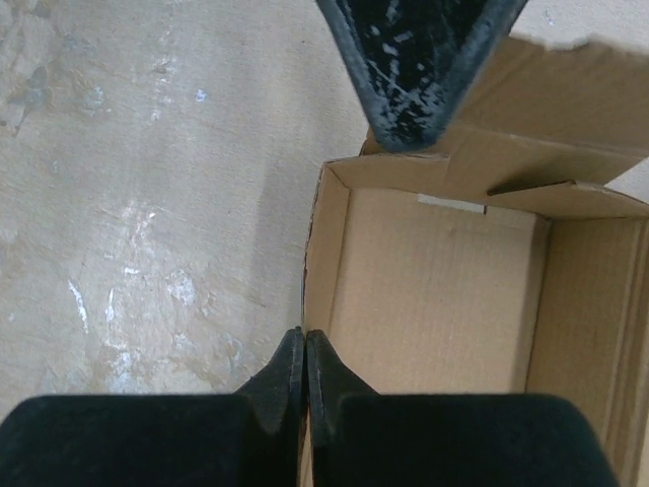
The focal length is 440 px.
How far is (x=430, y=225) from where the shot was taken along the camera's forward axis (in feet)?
0.614

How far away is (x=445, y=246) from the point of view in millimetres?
188

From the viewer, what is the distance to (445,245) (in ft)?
0.615

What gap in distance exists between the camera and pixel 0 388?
176 mm

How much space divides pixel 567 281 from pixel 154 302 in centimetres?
16.8

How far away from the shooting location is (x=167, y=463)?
3.0 centimetres

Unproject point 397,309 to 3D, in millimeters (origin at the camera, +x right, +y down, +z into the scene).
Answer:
(30, 28, 186)

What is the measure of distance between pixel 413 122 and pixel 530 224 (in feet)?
0.421

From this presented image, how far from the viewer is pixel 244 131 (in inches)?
7.28

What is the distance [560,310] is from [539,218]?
4.0 centimetres

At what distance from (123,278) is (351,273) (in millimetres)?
95

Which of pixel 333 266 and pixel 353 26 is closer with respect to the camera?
pixel 353 26

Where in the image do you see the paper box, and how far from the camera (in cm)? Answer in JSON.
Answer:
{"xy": [432, 294], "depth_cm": 18.7}

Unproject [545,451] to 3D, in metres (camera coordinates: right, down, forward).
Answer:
(0.016, 0.015, 0.031)

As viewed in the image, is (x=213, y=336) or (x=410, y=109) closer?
(x=410, y=109)

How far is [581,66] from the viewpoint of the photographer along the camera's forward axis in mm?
90

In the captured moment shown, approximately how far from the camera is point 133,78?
182 mm

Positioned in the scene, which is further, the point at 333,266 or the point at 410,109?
the point at 333,266
